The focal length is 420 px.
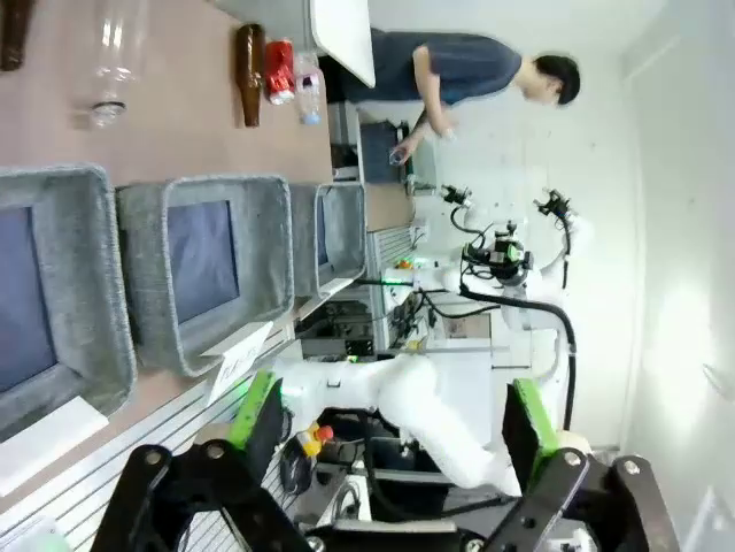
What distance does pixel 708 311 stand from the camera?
2.180 metres

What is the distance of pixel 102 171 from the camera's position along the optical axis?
29.0 cm

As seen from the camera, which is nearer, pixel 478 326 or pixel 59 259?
pixel 59 259

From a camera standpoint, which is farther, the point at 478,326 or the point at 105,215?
the point at 478,326

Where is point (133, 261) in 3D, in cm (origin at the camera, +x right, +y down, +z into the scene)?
(-25.1, -2.2, 39.8)

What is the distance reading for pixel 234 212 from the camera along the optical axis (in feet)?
2.101

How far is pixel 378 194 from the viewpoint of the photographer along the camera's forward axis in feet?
7.190

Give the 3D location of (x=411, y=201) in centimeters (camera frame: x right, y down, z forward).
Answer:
(31.1, -57.2, 292.6)

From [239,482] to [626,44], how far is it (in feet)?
12.891

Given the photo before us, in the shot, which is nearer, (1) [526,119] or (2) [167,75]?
(2) [167,75]

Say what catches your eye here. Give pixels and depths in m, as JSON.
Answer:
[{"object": "basket", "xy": [350, 229], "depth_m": 1.028}, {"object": "red can", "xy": [279, 73], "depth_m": 0.734}]

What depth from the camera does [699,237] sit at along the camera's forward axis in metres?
2.242

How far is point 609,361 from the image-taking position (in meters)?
3.333

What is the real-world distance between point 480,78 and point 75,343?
1.546m

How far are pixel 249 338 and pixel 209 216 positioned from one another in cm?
19.4

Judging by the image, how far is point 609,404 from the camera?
3.402m

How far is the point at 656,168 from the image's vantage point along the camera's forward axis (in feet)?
8.837

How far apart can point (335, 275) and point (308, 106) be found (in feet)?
1.349
